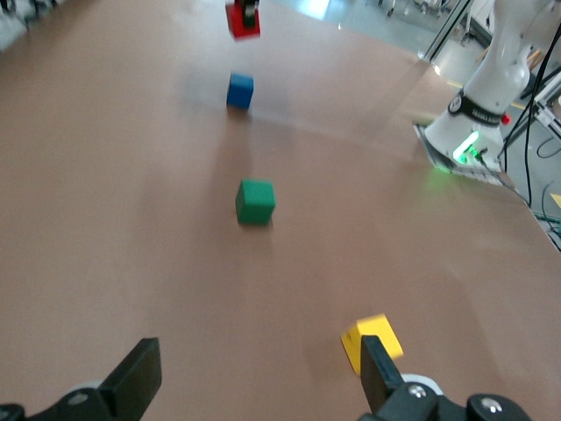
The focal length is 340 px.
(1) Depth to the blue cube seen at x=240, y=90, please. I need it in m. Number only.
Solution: 0.71
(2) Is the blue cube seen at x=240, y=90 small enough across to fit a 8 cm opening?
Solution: Yep.
